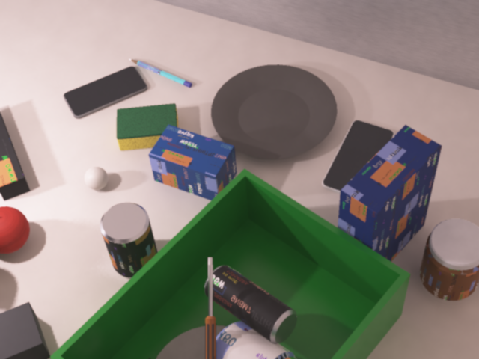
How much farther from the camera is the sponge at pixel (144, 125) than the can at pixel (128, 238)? about 23 centimetres
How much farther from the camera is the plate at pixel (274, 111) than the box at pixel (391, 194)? about 37 centimetres
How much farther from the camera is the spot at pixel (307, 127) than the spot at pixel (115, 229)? about 24 centimetres
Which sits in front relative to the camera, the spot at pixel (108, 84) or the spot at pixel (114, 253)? the spot at pixel (114, 253)
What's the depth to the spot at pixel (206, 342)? about 110 centimetres
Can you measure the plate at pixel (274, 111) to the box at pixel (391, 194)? about 42 centimetres
